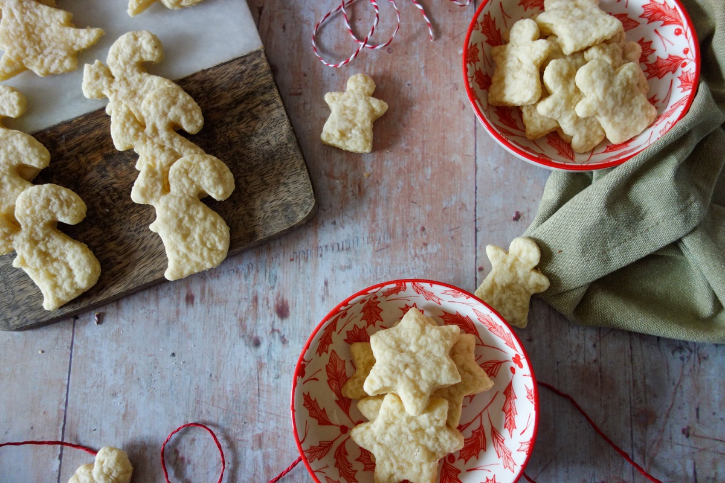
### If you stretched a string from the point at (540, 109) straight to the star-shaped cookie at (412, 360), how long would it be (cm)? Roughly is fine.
About 15 centimeters.

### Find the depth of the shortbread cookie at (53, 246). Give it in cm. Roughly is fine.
About 38 centimeters.

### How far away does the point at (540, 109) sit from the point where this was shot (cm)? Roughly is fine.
About 37 centimeters.

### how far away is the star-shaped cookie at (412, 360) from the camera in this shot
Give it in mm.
About 346 millimeters.

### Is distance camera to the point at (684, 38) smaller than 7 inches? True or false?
False.

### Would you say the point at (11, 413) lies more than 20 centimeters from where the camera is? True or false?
True.

